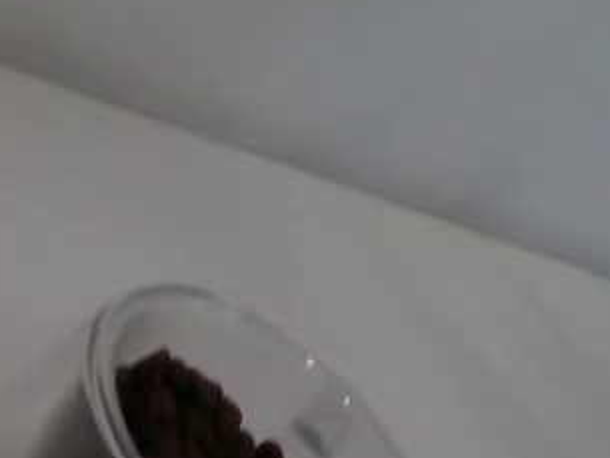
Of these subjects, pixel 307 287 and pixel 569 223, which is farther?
pixel 569 223

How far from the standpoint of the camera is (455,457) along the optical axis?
1.528ft

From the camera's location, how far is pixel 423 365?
1.671 ft

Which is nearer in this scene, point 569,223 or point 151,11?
point 151,11

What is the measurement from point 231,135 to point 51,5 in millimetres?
121

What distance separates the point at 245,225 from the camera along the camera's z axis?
0.49 meters

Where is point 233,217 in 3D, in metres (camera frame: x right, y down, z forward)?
(-0.029, -0.005, 0.488)

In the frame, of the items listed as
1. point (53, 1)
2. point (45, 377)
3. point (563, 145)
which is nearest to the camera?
point (45, 377)

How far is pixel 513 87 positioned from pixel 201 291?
0.854 feet

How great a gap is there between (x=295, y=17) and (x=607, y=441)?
0.26m

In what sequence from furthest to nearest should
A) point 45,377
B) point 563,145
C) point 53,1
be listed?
1. point 563,145
2. point 53,1
3. point 45,377

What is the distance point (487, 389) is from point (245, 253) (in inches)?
5.46

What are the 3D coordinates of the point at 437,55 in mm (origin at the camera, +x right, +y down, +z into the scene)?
(62, -81, 576)

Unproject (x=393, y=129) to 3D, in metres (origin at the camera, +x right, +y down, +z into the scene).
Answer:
(0.043, -0.049, 0.603)

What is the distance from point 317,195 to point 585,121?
0.616 feet

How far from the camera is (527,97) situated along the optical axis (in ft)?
2.08

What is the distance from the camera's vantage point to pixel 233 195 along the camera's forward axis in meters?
0.50

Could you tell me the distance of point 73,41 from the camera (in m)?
0.47

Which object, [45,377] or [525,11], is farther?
[525,11]

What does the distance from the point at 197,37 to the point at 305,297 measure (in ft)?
0.37

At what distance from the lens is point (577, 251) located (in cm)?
78.9

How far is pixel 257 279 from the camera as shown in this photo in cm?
46.0

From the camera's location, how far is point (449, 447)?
468 millimetres
